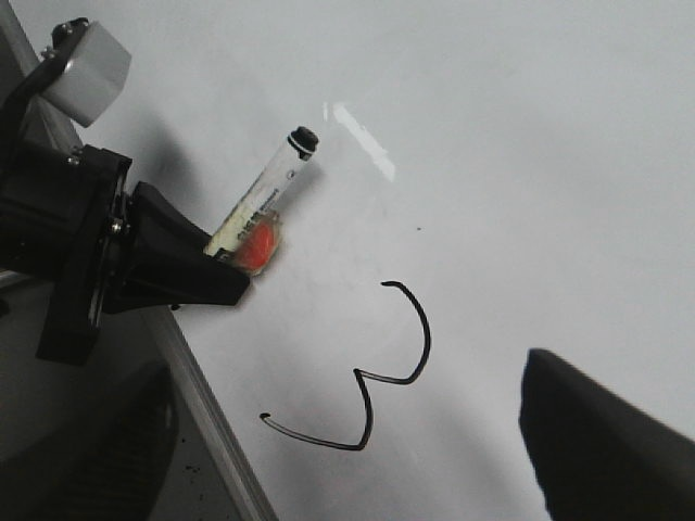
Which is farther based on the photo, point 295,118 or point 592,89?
point 295,118

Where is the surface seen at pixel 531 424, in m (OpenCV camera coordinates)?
(0.037, 0.036, 0.111)

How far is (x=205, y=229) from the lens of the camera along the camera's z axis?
0.350 meters

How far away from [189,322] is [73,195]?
127 millimetres

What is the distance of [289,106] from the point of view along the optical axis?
329mm

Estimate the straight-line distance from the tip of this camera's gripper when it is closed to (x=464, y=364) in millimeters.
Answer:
153

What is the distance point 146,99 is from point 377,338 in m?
0.256

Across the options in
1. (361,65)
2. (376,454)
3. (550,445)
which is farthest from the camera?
(361,65)

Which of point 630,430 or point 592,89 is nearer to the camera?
point 630,430

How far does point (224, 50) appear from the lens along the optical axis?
1.191 ft

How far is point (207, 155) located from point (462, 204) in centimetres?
18.1

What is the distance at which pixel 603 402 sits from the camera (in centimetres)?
9.0

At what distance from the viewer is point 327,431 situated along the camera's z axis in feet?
0.949

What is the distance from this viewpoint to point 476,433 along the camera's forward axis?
9.92 inches

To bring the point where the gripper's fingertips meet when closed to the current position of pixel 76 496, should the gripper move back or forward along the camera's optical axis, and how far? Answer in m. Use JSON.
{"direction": "back", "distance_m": 0.043}

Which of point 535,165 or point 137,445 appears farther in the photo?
point 535,165

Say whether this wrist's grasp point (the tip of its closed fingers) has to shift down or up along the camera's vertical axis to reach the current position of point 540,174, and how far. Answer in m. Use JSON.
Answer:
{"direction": "up", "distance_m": 0.067}

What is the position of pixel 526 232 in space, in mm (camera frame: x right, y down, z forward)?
(82, -8, 251)

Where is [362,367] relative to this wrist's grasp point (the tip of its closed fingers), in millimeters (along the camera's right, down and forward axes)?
(5, 31, 166)

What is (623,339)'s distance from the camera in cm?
22.7

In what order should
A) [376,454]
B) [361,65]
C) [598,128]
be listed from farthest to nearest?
1. [361,65]
2. [376,454]
3. [598,128]

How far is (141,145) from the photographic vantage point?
391 millimetres

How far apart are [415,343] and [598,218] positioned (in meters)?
0.104

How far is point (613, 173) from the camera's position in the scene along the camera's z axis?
0.236m

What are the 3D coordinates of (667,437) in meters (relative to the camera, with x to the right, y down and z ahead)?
(0.047, 0.028, 0.079)

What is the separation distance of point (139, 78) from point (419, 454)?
0.331 metres

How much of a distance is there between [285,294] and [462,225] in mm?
112
